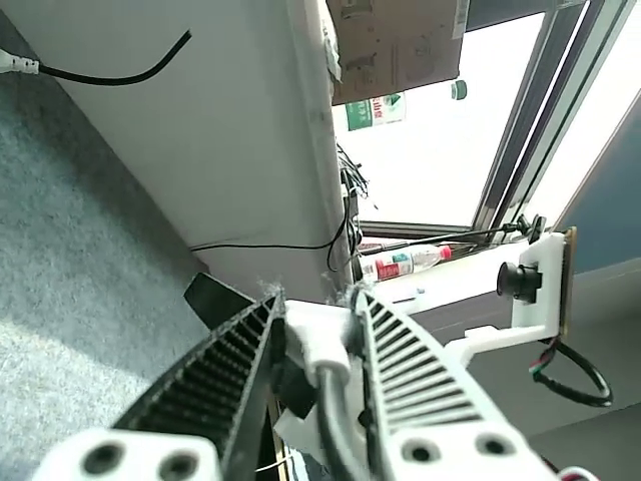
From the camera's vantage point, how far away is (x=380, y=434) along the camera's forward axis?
0.08 m

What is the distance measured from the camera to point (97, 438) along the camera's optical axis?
0.07 m

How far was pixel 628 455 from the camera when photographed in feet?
4.68

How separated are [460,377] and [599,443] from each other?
1.74 m

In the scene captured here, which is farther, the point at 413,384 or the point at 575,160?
the point at 575,160

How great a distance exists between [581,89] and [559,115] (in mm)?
72

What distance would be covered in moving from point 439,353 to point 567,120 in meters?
1.07

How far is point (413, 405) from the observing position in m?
0.09

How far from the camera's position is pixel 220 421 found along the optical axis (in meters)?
0.09

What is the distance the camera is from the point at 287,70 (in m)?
0.50

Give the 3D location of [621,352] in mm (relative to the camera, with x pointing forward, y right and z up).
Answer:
(1688, 1124, -414)

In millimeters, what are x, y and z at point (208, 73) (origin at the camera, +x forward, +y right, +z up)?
(491, -120, 181)

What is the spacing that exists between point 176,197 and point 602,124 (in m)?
0.95

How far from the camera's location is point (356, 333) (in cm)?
11.7

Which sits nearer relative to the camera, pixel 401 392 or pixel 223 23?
pixel 401 392

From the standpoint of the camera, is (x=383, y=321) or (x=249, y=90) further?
(x=249, y=90)

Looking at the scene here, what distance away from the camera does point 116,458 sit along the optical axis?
7.2 cm
